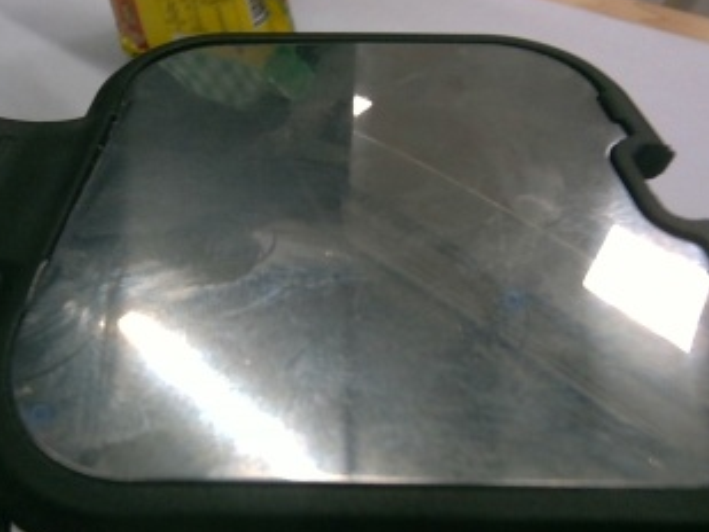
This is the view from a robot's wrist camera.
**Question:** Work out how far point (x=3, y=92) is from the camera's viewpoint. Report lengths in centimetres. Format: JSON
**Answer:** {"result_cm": 23.2}

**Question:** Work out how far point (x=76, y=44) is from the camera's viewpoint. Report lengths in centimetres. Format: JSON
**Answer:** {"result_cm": 26.1}

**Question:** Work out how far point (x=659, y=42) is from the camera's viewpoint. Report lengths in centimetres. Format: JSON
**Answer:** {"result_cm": 28.1}

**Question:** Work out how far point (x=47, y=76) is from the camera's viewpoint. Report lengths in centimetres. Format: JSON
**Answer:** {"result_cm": 24.2}

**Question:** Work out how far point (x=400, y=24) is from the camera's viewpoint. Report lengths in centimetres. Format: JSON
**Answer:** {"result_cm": 28.7}

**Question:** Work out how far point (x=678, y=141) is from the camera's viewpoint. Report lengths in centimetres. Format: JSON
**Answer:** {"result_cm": 22.8}

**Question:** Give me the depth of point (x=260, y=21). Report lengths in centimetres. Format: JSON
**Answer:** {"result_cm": 22.3}

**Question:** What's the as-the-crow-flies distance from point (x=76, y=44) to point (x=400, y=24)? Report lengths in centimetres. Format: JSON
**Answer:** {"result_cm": 18.2}

